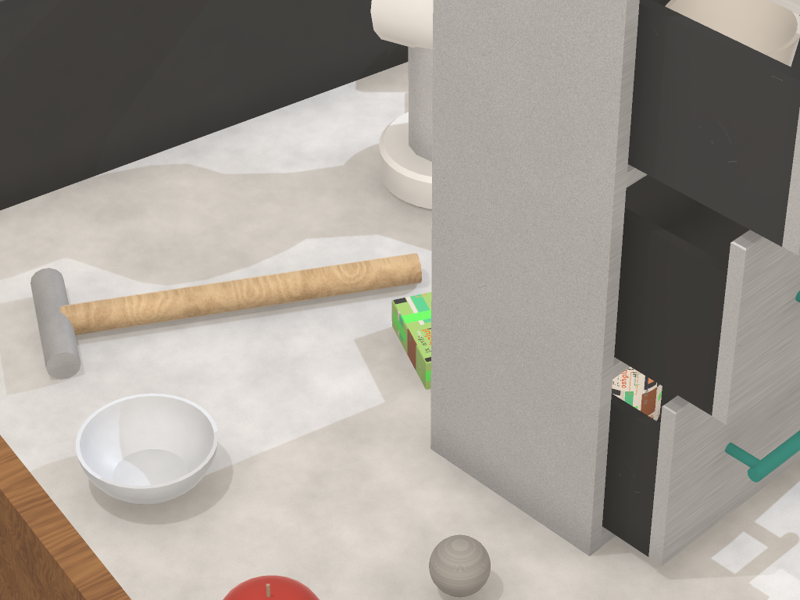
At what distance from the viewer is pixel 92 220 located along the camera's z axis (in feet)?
6.294

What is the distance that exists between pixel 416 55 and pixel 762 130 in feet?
1.973

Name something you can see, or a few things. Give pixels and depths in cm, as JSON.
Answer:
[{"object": "hammer", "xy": [198, 301], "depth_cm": 179.8}, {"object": "ball", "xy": [459, 566], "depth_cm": 154.2}]

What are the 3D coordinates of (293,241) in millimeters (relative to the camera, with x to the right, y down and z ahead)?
(-90, -50, 1895)

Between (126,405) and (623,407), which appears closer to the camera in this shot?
(623,407)

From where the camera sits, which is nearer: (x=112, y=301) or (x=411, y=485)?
(x=411, y=485)

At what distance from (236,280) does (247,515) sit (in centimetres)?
24.9

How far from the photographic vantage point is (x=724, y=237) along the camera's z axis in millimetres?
1609

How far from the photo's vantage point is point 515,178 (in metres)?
1.469

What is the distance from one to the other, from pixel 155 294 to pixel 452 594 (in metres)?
0.393

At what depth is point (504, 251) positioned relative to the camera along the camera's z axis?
1.514 m

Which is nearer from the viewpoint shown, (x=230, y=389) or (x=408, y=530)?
(x=408, y=530)

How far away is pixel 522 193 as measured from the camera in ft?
4.826

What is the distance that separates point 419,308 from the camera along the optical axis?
1.778 m

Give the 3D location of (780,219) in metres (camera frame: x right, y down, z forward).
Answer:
(0.225, -0.048, 1.334)

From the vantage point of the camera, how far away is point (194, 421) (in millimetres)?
1677

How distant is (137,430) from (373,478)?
0.595 ft

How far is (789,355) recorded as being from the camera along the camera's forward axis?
1.473 m
